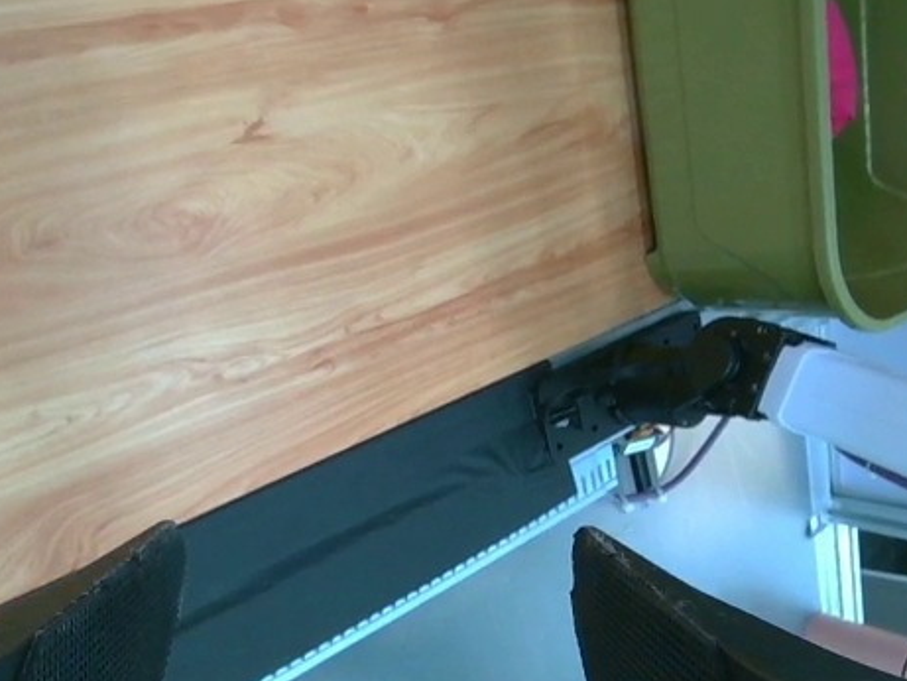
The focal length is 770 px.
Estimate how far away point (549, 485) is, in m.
0.611
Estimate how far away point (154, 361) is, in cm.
43.6
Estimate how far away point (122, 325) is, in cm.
42.4
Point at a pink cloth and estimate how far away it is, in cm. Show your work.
Location: (843, 56)
Endpoints: (841, 12), (845, 124)
Span in pixels = √((845 - 841)² + (124 - 12)²) = 112 px
Physical span ≈ 8.7 cm
Depth = focal length × physical span / span in pixels = 770 × 8.7 / 112 = 59.8 cm
